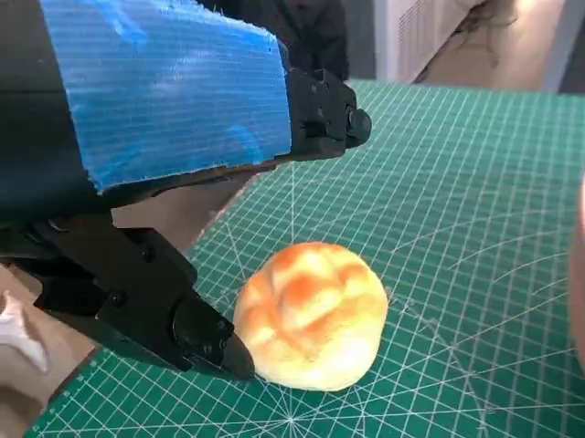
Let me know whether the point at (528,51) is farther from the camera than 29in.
Yes.
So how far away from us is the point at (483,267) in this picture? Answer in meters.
0.212m.
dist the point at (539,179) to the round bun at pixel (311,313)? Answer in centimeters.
20.5cm.
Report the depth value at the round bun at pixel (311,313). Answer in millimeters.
164mm.
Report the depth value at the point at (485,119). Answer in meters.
0.316m.
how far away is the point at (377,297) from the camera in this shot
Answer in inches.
6.8in.
